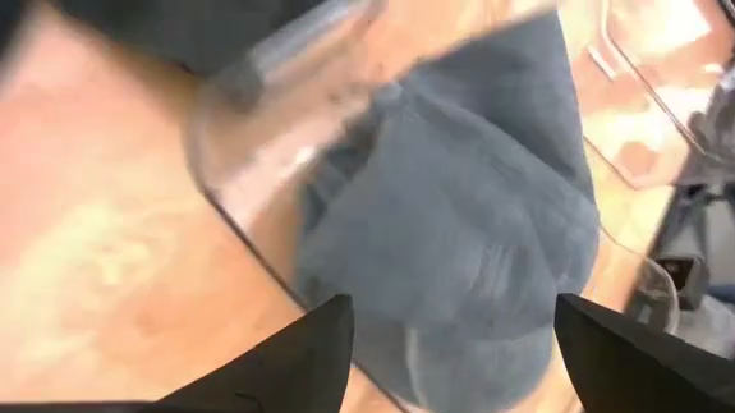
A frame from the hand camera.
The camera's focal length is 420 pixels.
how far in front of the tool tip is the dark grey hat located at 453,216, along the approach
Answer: 0.079 m
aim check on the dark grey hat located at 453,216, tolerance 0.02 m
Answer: Yes
